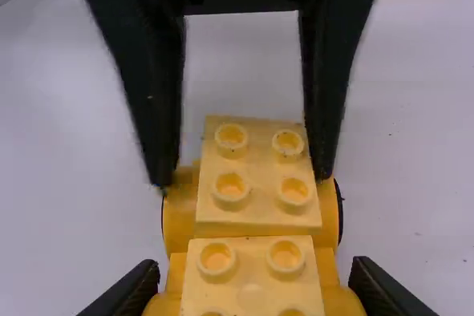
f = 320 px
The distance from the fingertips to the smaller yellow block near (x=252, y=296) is 1.1 in.
